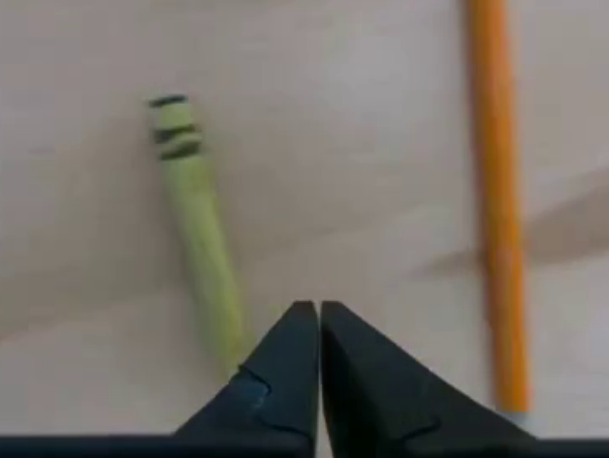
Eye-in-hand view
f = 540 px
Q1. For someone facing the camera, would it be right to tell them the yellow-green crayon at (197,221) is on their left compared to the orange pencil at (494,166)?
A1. no

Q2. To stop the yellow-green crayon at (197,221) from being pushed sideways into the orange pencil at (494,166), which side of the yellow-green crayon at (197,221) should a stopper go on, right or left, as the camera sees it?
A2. right

